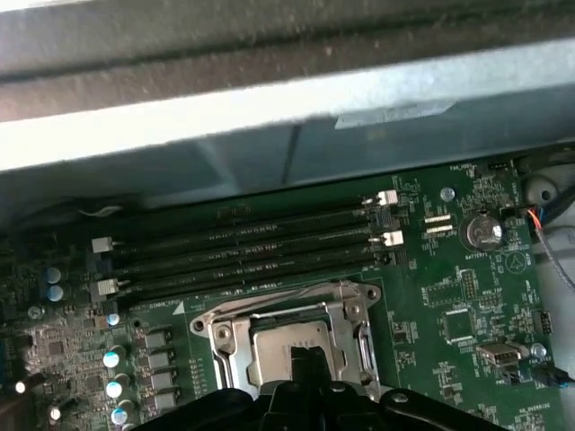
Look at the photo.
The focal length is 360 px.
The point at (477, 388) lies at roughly 7.6 inches from the camera.
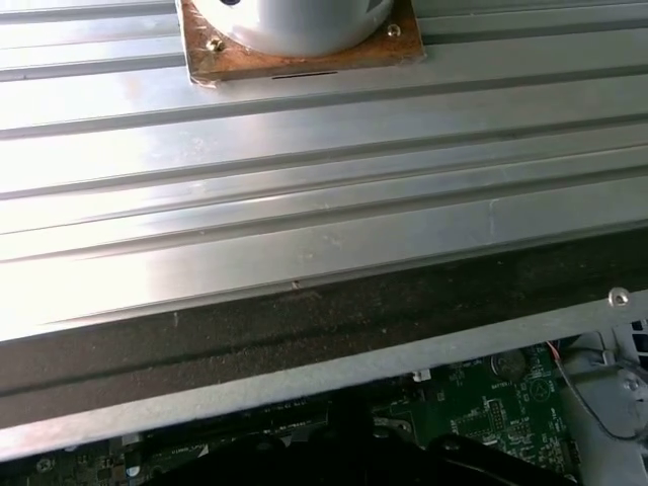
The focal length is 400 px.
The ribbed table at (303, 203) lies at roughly 9.9 inches from the camera.
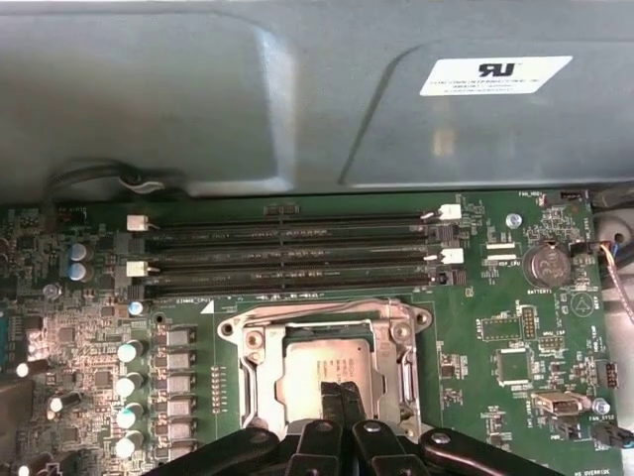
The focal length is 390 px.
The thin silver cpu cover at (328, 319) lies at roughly 7.4 inches from the camera.
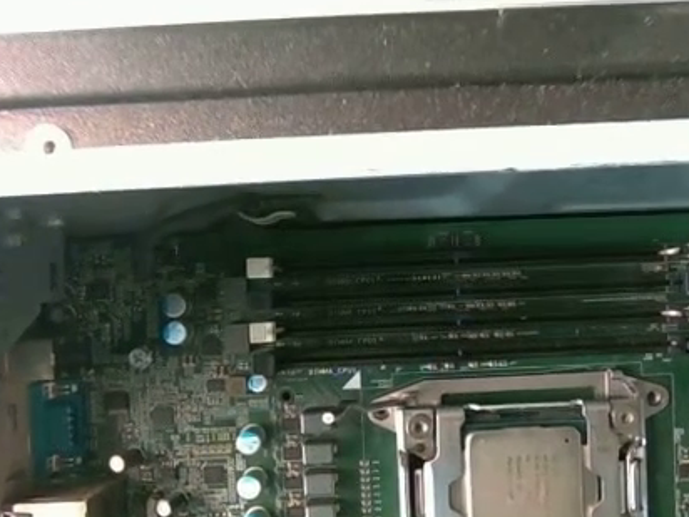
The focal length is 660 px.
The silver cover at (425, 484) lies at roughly 8.4 inches from the camera.
